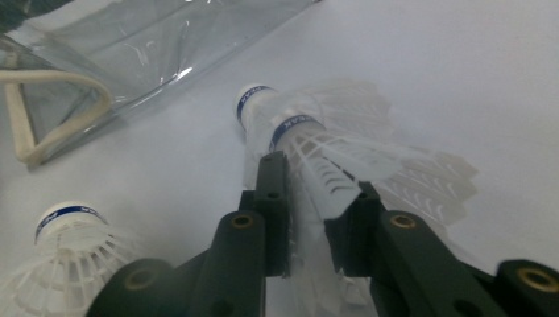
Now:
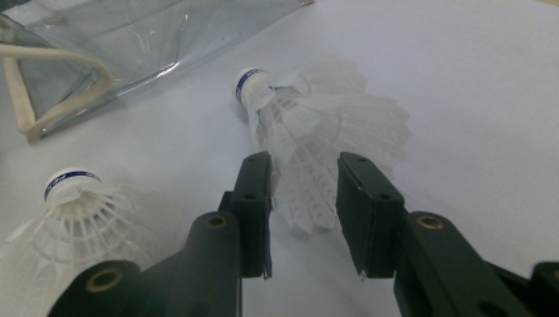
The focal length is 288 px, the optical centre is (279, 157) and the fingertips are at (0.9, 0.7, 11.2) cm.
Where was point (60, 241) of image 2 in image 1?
[52, 289]
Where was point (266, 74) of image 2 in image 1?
[272, 92]
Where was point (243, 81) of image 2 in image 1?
[245, 99]
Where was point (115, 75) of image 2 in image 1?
[114, 94]
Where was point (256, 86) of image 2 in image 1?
[260, 107]
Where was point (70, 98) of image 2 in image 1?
[69, 120]
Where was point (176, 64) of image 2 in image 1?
[178, 75]
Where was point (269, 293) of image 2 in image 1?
out of view
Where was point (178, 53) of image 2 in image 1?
[180, 63]
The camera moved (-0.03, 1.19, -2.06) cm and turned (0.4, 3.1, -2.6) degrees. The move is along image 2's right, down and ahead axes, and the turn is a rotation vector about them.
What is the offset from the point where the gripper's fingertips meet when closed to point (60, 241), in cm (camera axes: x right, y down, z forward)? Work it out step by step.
Match in image 1: (52, 289)
Lens distortion: small
Without the rotation = (52, 289) rotated by (-0.4, -3.1, 2.6) degrees = (19, 286)
Shift in y = 286 - 241 = 45 px
Pixels from centre = 286 - 157 = 129 px
Depth = (focal length × move down - pixels from centre × move ahead) / shift = (288 × 1.19 - 129 × (-2.06)) / 45 = (342.72 - (-265.74)) / 45 = 608.46 / 45 = 13.5 cm
Right of the camera = (x - centre x) × depth / focal length = (60 - 279) × 13.5 / 288 = -10.3 cm
Down from the camera = (y - centre y) × depth / focal length = (241 - 157) × 13.5 / 288 = 3.9 cm
Offset = (right, down, depth) - fingertips = (-10.3, 3.9, 13.5) - (0.9, 0.7, 11.2) = (-11.2, 3.2, 2.3) cm
Would the fingertips close on that exact spot? no
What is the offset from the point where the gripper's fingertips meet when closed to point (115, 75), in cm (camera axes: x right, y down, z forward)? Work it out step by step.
Match in image 1: (114, 94)
Lens distortion: small
Without the rotation = (114, 94) rotated by (-0.4, -3.1, 2.6) degrees = (96, 86)
Shift in x = 96 - 115 = -19 px
Pixels from centre = 96 - 279 = -183 px
Depth = (focal length × move right - pixels from centre × move ahead) / shift = (288 × (-0.03) - (-183) × (-2.06)) / (-19) = (-8.64 - 376.98) / (-19) = -385.62 / (-19) = 20.3 cm
Right of the camera = (x - centre x) × depth / focal length = (115 - 279) × 20.3 / 288 = -11.6 cm
Down from the camera = (y - centre y) × depth / focal length = (75 - 157) × 20.3 / 288 = -5.8 cm
Offset = (right, down, depth) - fingertips = (-11.6, -5.8, 20.3) - (0.9, 0.7, 11.2) = (-12.5, -6.5, 9.1) cm
Would the fingertips close on that exact spot? no
